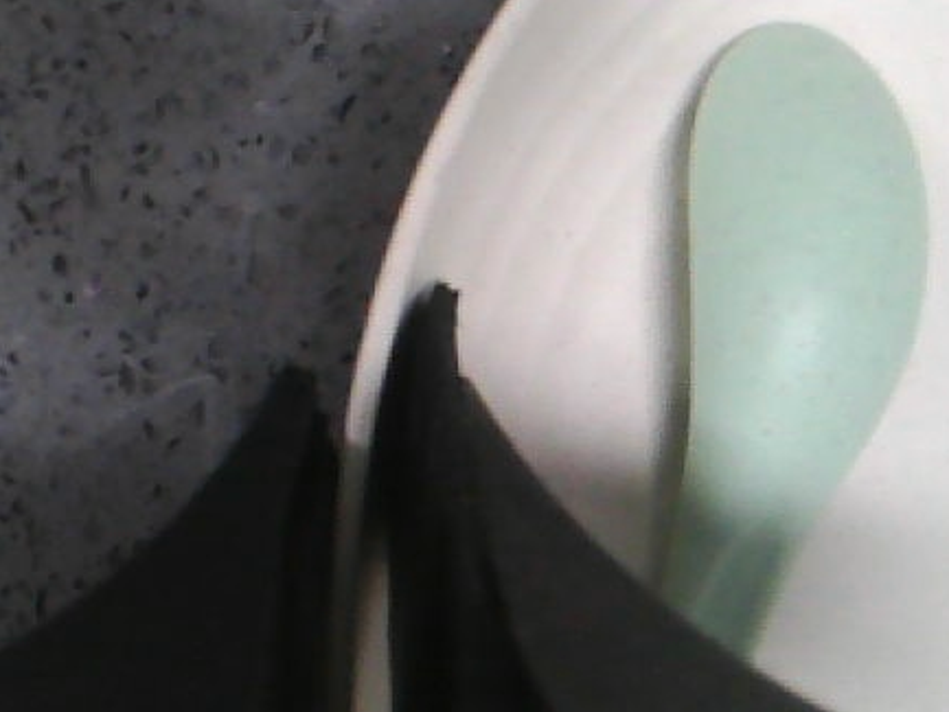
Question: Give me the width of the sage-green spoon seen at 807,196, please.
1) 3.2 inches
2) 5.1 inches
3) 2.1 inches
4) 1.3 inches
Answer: 4) 1.3 inches

